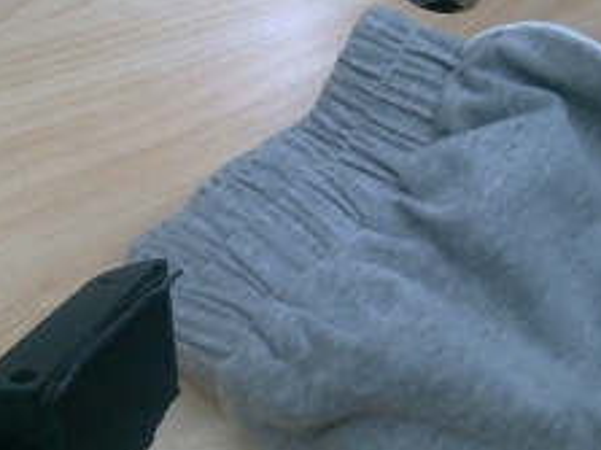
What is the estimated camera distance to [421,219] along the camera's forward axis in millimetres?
166

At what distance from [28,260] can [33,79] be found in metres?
0.094

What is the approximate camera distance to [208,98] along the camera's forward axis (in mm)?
260

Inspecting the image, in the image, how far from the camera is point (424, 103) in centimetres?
18.7

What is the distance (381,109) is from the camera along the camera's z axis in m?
0.192

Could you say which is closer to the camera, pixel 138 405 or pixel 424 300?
pixel 138 405

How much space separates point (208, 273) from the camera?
159 millimetres

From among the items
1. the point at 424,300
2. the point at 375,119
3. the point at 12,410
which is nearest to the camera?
the point at 12,410

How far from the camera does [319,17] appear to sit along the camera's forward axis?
30.4cm

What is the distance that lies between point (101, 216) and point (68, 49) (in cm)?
9.8

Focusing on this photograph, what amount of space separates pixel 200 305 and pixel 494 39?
0.388 ft

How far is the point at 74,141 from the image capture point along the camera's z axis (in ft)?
0.784

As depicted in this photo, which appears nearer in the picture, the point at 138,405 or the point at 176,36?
the point at 138,405

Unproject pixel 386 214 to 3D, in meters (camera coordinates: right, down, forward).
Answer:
(0.026, -0.003, 0.171)

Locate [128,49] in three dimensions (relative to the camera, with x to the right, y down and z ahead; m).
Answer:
(-0.077, -0.079, 0.276)

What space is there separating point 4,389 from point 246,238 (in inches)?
4.14

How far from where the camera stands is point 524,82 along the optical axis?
17.6 cm

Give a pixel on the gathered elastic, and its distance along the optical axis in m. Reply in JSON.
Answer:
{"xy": [340, 146], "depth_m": 0.193}
